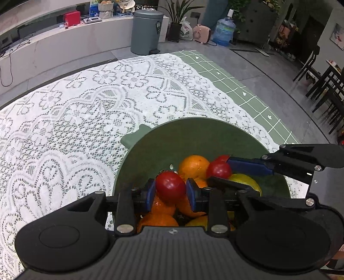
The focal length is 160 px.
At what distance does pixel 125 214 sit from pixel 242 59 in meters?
2.16

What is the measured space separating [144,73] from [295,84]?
8.688ft

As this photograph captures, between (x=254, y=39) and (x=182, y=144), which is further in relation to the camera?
(x=254, y=39)

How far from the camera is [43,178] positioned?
176mm

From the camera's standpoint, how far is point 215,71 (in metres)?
0.44

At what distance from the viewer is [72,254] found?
0.04 metres

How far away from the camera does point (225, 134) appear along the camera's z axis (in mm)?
198

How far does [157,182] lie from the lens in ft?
0.50

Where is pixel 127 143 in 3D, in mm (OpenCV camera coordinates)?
(-44, -1, 149)

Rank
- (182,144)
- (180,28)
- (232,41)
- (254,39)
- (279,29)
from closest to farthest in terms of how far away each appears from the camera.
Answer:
(182,144)
(180,28)
(232,41)
(254,39)
(279,29)

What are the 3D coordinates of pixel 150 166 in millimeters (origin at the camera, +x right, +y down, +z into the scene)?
(-25, 26, 182)

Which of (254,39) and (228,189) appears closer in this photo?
(228,189)

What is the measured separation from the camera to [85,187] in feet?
0.62

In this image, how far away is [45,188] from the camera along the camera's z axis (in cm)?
17.0

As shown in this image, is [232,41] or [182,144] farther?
[232,41]

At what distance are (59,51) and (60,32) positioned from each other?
17.7 cm

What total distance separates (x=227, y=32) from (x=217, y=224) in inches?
92.12

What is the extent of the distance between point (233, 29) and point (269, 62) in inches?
33.38

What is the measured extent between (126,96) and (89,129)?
0.10 metres

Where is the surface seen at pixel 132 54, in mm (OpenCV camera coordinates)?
(-348, -770, 1207)

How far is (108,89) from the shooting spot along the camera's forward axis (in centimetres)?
30.4

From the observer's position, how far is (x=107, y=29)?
100.9cm

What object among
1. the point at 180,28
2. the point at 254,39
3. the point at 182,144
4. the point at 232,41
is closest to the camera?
the point at 182,144
